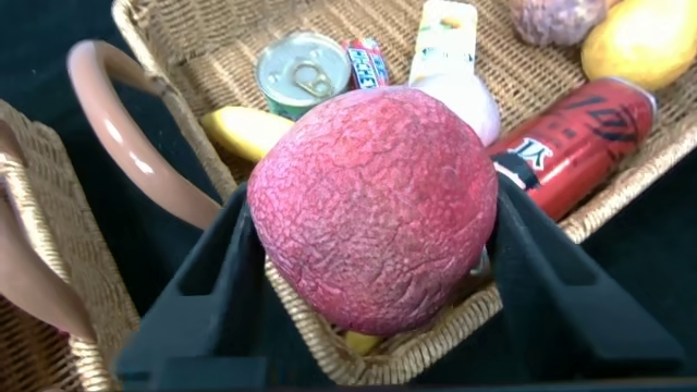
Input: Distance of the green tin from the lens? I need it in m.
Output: Looks like 0.231 metres.
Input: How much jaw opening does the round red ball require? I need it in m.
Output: I'd estimate 0.058 metres.
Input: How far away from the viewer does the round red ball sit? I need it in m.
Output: The depth is 0.080 metres.
